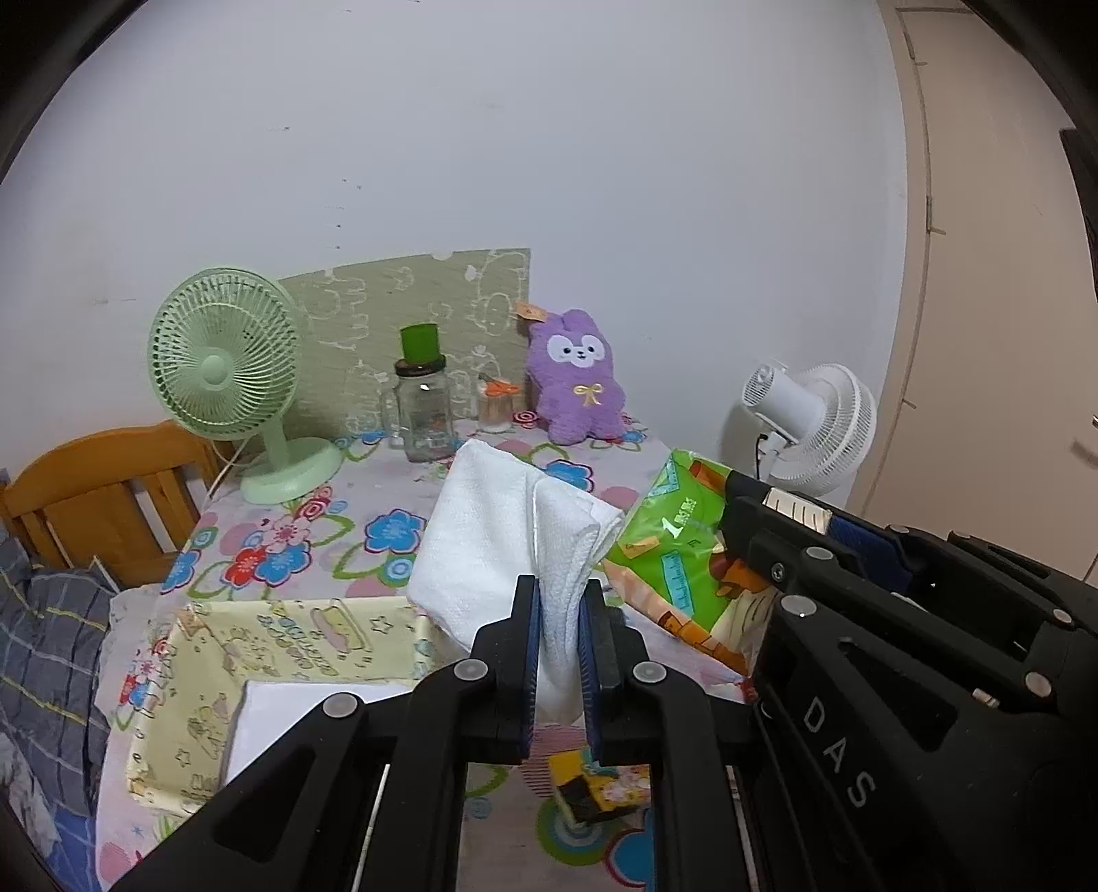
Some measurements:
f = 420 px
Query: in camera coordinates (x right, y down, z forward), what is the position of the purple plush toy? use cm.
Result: [2.5, -17.8, 61.2]
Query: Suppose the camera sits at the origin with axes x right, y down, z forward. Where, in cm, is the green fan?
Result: [-35.8, -15.3, 33.6]
